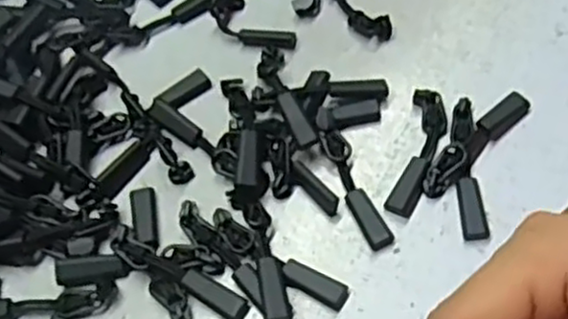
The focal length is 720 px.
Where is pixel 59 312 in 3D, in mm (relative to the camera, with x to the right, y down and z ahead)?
(-78, 53, 256)

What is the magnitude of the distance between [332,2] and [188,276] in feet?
0.45

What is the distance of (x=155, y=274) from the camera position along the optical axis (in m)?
0.26

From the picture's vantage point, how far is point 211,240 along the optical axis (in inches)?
10.36

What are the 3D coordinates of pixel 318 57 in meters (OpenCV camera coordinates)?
(0.015, -0.043, 0.307)

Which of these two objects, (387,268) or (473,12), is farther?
(473,12)

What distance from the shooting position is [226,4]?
0.32m

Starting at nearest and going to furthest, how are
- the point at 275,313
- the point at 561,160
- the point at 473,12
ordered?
the point at 275,313 → the point at 561,160 → the point at 473,12

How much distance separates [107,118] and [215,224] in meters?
0.07

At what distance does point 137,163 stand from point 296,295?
83mm

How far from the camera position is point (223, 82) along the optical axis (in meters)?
0.30

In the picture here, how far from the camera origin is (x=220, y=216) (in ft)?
0.88

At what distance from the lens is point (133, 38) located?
32.1cm

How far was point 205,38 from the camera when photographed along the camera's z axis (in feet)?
1.04

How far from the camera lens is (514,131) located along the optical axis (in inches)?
10.87

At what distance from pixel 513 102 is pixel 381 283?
91 millimetres

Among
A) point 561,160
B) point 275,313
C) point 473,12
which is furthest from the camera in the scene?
point 473,12

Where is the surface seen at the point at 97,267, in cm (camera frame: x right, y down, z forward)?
(-6.6, 3.9, 26.2)

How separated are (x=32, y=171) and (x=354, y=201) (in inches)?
4.72

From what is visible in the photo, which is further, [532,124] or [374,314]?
[532,124]

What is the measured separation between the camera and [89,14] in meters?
0.33

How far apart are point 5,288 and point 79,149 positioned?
0.188 ft

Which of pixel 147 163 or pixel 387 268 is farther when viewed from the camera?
pixel 147 163
